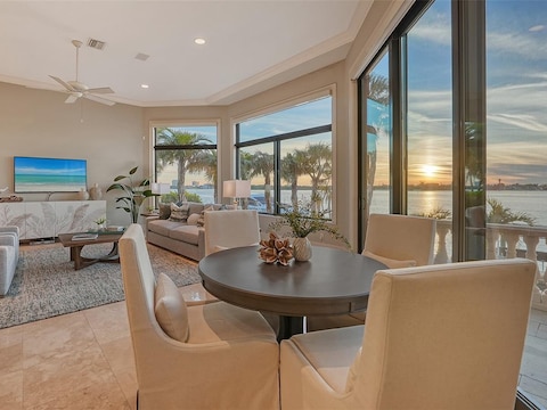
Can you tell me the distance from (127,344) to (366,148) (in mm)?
3318

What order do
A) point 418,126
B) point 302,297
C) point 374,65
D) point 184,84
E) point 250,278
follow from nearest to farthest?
point 302,297 → point 250,278 → point 418,126 → point 374,65 → point 184,84

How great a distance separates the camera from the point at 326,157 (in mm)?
4884

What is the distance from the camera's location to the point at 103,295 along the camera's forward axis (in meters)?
2.95

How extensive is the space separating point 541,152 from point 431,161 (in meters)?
0.98

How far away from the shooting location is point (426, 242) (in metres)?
1.99

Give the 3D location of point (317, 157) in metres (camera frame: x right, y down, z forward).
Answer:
(0.71, -0.79, 5.07)

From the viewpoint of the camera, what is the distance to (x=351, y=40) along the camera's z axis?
377 centimetres

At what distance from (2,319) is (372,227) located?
3.10 metres

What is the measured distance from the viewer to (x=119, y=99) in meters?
6.34

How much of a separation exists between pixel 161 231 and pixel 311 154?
295 cm

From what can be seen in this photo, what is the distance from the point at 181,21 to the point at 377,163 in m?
2.84

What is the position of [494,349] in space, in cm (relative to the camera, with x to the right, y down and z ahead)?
(59, 39, 84)

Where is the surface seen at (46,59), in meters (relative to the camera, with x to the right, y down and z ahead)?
(-3.51, -2.23, 4.39)

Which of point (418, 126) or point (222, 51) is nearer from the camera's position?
point (418, 126)

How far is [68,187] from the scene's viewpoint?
19.2 ft

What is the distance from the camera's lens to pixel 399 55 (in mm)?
2930

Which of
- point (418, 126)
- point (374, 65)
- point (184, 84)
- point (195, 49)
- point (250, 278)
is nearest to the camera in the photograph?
point (250, 278)

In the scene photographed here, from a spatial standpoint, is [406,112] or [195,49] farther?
[195,49]

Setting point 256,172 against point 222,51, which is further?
point 256,172

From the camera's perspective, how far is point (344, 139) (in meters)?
4.35

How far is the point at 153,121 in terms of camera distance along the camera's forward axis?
678cm

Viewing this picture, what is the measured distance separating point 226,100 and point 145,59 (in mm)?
2105
